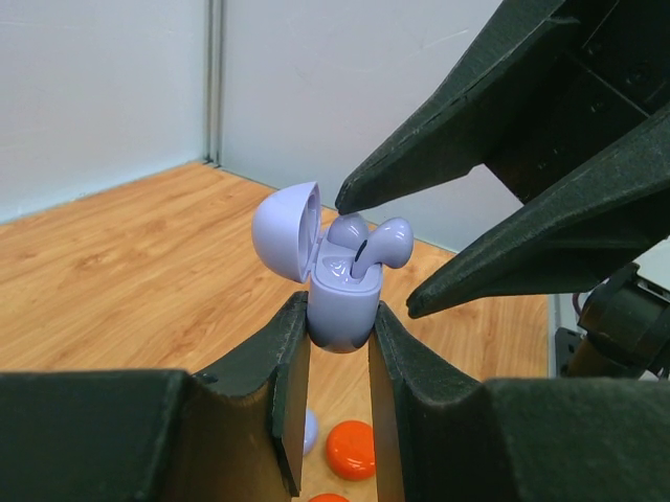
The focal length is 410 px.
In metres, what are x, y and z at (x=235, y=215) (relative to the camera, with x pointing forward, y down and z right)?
(0.675, -0.064, -0.176)

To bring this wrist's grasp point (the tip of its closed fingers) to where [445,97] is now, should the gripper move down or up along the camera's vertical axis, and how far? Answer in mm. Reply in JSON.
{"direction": "up", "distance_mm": 63}

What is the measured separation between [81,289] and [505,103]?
488 millimetres

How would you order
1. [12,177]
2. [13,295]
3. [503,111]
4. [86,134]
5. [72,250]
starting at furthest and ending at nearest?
[86,134]
[12,177]
[72,250]
[13,295]
[503,111]

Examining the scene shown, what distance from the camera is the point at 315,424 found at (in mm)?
346

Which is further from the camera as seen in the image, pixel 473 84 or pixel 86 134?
pixel 86 134

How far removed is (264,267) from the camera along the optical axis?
562mm

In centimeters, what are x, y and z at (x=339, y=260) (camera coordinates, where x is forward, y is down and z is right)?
(11.9, 0.2, -0.1)

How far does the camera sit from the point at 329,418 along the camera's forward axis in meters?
0.373

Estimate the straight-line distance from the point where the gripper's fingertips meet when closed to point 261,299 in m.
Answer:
0.368

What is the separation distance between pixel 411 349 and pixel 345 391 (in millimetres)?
330

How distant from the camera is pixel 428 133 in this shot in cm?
11.7

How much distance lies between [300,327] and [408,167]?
2.28 inches

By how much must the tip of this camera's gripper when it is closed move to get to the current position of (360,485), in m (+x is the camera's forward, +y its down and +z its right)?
(0.175, 0.166, 0.016)

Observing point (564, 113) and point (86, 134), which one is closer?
point (564, 113)

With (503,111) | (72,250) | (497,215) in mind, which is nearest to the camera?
(503,111)

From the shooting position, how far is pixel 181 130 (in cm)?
82.6

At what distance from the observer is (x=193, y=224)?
62.7cm

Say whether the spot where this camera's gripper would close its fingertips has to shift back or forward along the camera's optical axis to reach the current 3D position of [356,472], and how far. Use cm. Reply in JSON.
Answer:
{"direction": "forward", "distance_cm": 16.9}

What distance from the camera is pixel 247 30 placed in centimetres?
78.1

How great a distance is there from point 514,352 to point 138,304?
447 mm

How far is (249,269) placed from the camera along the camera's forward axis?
0.554 m

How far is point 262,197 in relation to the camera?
29.69 inches

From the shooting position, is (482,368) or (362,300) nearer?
(362,300)

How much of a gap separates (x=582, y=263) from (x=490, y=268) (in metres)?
0.058

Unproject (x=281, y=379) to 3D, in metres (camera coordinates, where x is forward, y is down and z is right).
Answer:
(0.079, 0.024, -0.012)

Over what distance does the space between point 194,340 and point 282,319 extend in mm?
347
